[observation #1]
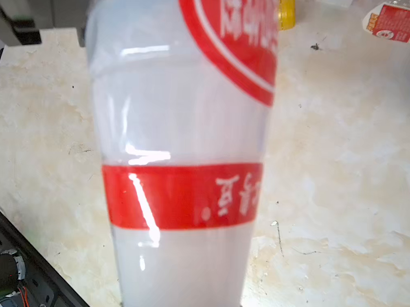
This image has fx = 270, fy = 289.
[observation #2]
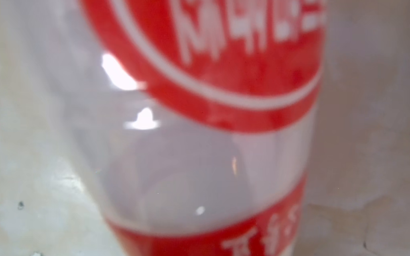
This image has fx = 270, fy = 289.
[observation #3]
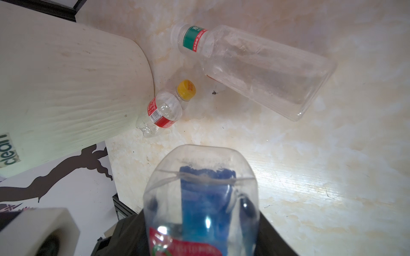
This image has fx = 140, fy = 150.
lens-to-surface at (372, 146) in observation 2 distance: 0.083 m
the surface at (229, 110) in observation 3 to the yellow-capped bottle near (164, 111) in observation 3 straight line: 0.115 m
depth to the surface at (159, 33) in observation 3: 0.297 m
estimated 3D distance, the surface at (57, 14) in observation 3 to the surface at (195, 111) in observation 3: 0.630 m
